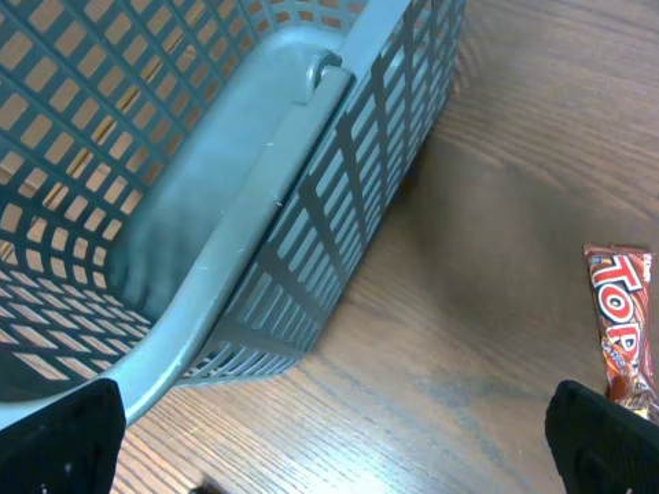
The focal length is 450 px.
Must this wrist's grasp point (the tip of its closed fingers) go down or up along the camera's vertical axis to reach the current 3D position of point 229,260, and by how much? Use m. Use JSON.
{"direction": "up", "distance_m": 0.030}

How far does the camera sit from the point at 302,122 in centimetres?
15.4

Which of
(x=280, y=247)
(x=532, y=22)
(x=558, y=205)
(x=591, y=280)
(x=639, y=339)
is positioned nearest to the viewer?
(x=280, y=247)

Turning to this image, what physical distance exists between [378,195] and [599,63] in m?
0.301

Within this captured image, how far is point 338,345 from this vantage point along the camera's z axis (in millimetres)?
398

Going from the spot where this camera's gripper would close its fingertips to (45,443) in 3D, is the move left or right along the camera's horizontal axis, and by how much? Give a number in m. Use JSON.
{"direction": "left", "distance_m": 0.047}

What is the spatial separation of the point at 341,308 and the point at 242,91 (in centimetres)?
26.5

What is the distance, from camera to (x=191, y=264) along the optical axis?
429 mm

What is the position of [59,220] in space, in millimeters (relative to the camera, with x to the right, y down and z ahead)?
(-234, -23, 385)

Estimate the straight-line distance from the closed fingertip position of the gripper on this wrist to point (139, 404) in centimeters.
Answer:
6.7

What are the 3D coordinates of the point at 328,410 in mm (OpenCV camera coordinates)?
(-1, 140, 380)

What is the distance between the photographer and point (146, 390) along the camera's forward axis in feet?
0.432

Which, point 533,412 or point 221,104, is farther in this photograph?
point 221,104

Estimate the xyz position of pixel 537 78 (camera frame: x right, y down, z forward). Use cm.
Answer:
(21.4, -17.3, 45.6)

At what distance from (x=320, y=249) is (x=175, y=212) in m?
0.247

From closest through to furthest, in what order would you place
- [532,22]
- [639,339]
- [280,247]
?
[280,247] → [639,339] → [532,22]

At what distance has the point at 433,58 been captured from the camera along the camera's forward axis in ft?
1.004

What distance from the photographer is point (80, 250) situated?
0.413 metres

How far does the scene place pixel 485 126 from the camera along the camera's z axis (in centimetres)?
44.8

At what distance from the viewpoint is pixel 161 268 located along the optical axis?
434mm

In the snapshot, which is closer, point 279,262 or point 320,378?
point 279,262

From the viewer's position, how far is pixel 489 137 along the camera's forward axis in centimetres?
44.2

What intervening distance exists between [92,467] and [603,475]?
0.321 ft

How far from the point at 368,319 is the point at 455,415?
106mm

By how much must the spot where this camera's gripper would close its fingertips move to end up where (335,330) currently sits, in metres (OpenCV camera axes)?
(0.006, 0.041, 0.308)

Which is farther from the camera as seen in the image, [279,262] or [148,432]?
[148,432]

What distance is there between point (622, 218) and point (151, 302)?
0.435m
